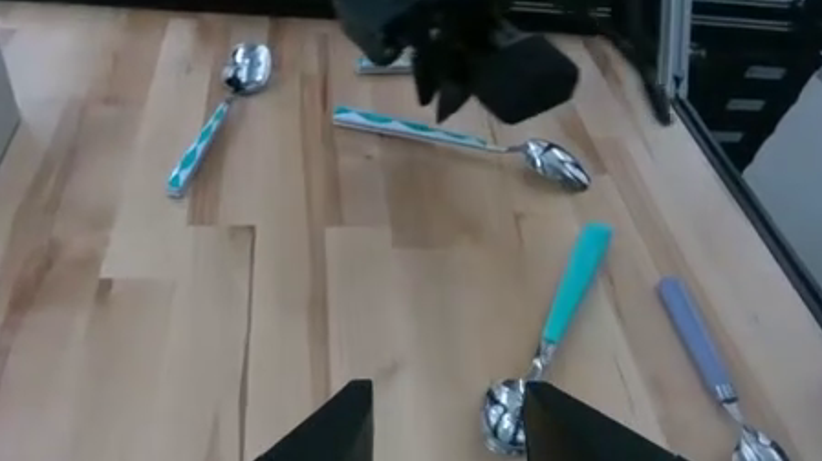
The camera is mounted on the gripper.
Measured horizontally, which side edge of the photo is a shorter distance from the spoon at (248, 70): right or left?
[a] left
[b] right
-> [a]
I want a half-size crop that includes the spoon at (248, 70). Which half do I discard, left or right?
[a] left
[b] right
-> [b]
